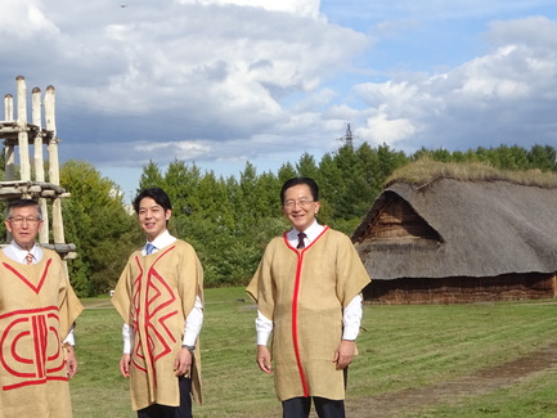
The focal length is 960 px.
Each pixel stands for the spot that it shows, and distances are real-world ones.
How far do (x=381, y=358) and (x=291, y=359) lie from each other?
1426 cm

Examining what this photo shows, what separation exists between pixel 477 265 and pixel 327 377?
3590 cm

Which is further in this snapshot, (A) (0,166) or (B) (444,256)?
(A) (0,166)

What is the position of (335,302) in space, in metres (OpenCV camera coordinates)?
(0.39, 0.64, 6.57)

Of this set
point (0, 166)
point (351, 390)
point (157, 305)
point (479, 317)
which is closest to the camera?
point (157, 305)

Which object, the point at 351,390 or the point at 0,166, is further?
the point at 0,166

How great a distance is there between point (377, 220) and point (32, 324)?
39275mm

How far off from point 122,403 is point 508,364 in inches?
309

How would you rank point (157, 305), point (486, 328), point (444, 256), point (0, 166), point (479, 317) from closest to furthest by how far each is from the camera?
point (157, 305), point (486, 328), point (479, 317), point (444, 256), point (0, 166)

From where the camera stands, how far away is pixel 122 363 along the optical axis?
6.61 m

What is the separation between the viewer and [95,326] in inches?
1208

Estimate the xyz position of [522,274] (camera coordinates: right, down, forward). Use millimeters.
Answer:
(10602, 2866, 42450)

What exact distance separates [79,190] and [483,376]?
62.6 metres

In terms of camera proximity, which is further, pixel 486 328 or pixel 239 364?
pixel 486 328

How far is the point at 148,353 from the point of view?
646 cm

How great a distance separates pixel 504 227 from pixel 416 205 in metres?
4.29

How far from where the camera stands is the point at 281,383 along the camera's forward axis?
655cm

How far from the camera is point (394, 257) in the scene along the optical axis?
4285cm

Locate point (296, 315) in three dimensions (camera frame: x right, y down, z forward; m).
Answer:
(0.12, 0.73, 6.55)

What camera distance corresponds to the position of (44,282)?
6.49 m

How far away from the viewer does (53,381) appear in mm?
6447

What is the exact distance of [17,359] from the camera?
6.35m

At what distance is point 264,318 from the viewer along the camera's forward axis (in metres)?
6.69
